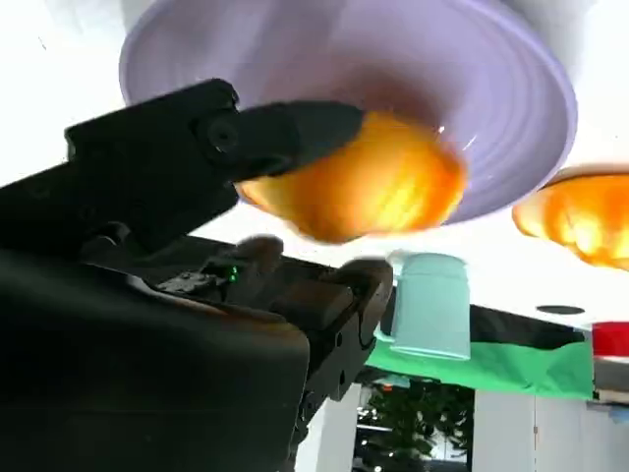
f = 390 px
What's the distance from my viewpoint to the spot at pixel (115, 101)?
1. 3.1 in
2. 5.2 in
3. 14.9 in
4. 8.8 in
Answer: 4
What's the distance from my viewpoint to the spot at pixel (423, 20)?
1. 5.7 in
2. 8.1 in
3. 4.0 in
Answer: 1
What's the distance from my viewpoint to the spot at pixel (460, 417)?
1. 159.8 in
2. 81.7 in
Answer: 1
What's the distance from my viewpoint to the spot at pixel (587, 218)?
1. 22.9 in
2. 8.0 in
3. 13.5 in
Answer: 2
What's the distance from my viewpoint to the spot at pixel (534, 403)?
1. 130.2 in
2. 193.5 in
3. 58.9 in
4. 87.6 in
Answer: 4
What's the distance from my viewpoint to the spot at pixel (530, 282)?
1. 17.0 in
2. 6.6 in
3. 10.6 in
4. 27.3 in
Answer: 1
